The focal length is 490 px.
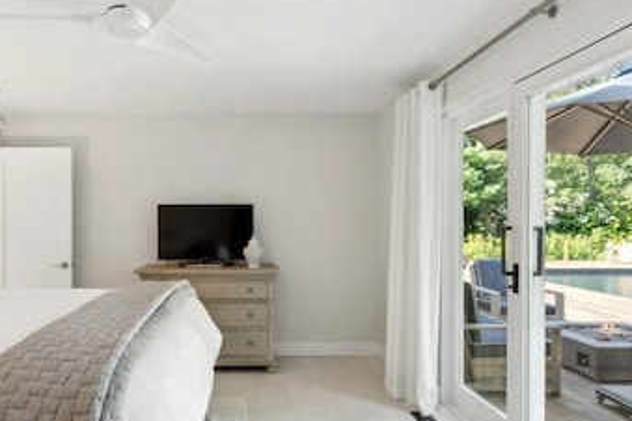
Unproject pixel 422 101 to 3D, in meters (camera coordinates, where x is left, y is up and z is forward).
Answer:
(-0.68, 0.73, 3.44)

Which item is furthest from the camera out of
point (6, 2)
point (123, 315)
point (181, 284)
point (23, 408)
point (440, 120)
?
point (440, 120)

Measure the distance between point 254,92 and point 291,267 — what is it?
5.71ft

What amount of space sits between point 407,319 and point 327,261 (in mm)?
1323

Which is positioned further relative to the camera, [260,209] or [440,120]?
[260,209]

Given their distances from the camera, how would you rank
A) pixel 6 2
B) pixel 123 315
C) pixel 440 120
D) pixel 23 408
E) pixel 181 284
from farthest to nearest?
pixel 440 120, pixel 181 284, pixel 6 2, pixel 123 315, pixel 23 408

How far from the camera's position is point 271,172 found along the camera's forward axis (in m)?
4.73

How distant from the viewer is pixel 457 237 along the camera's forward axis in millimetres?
3424

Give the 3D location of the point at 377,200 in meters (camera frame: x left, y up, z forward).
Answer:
(-0.55, 0.09, 4.84)

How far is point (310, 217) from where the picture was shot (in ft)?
15.7

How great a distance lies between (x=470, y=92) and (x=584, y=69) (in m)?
0.91

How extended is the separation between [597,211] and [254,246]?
2836mm

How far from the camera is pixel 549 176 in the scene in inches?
99.5

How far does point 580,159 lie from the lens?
92.4 inches

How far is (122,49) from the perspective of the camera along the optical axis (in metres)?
2.82

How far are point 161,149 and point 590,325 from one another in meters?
3.67

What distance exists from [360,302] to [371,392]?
1171mm

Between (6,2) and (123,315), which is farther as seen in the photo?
(6,2)

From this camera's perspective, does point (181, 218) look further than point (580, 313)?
Yes

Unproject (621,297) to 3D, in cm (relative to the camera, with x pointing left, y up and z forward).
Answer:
(-117, -34, 209)

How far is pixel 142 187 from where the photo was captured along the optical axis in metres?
4.55

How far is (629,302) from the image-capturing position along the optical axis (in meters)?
2.03

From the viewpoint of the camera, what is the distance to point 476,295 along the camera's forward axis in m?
3.31
